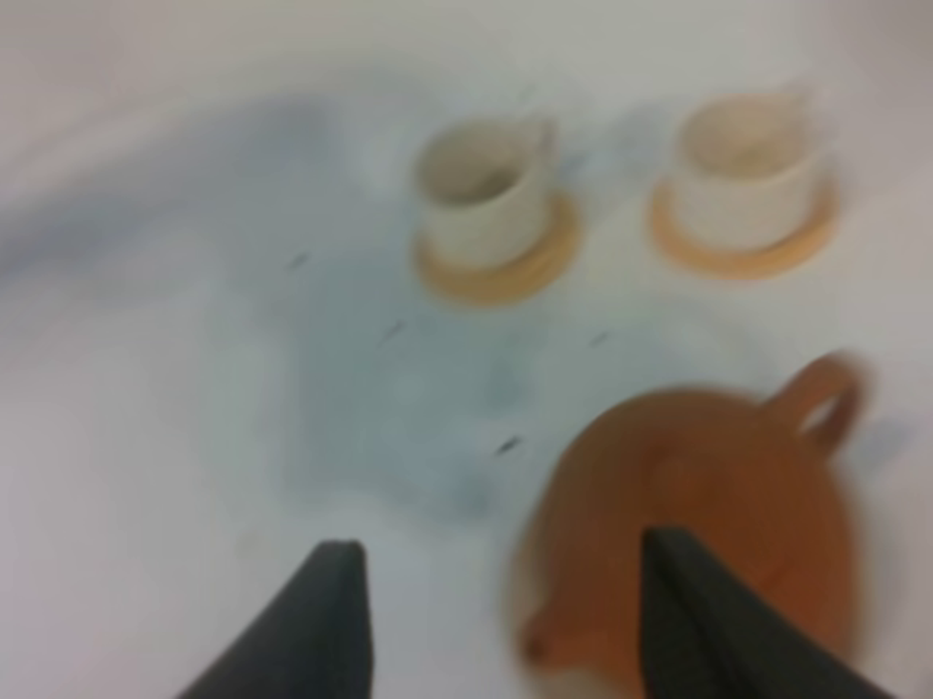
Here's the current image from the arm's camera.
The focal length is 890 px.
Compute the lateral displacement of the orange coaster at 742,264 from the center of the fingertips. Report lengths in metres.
0.111 m right

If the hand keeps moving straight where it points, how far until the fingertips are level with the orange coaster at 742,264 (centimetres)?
23.1 cm

